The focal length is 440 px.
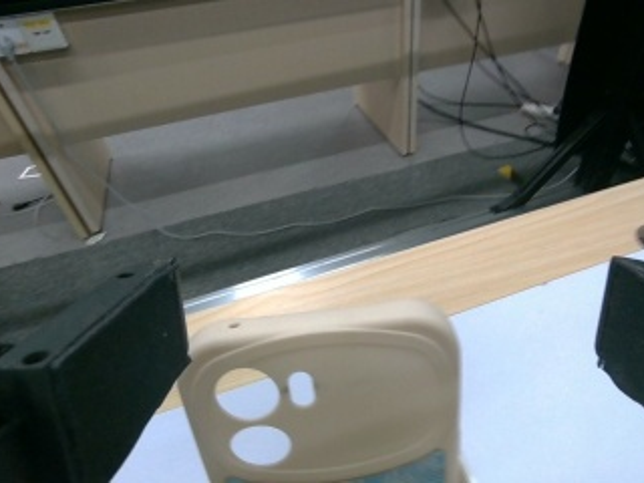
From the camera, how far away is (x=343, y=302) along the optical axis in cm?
37.1

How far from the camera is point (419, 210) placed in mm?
1477

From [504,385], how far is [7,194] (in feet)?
6.93

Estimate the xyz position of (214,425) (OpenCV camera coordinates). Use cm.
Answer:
(-3.2, 5.5, 13.4)

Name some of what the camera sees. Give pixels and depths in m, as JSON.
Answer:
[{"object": "cream phone case", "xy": [323, 387], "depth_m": 0.126}]

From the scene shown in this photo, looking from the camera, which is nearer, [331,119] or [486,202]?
[486,202]

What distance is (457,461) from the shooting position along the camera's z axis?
14.5 cm

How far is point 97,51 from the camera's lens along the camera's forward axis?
4.118 ft

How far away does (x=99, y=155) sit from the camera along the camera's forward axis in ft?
5.90

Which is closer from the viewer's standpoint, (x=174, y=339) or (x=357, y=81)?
(x=174, y=339)

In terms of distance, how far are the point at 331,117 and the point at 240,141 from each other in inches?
17.23

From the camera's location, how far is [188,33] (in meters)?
1.28

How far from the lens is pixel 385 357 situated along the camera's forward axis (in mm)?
122

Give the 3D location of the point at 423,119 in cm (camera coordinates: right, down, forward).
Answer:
(46.1, -55.0, 194.2)

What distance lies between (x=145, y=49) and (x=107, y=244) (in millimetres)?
652

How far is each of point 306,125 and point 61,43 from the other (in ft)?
3.41

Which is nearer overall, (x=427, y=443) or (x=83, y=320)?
(x=83, y=320)

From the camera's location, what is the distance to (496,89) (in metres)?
2.09
